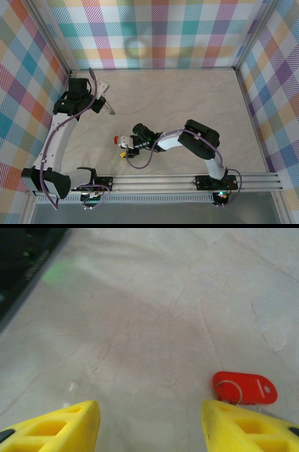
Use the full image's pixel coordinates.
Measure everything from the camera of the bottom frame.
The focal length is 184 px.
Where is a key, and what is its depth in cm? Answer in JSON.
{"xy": [245, 388], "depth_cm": 12.6}
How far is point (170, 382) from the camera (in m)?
0.13
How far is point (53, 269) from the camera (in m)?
0.19
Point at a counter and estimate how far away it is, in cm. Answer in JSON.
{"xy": [163, 312], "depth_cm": 16.9}
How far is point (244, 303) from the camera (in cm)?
18.3
